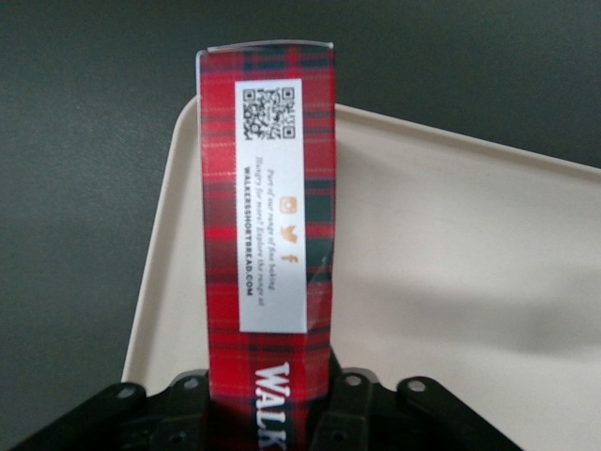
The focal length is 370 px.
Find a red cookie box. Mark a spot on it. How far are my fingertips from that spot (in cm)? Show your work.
Where the fingertips would meet: pixel (276, 347), depth ≈ 16.3 cm
Red cookie box: pixel (269, 235), depth ≈ 10.2 cm
Forward = object depth - fingertip depth = 10.2 - 16.3 = -6.1 cm
Right of the fingertips ≈ 0.3 cm
Down from the fingertips ≈ -5.1 cm
Total distance = √(forward² + right² + down²) = √((-6.1)² + 0.3² + (-5.1)²) = 8.0 cm
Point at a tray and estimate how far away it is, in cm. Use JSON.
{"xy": [452, 282], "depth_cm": 22.0}
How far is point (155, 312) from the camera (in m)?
0.204
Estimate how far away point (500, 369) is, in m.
0.223
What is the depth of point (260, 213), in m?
0.101
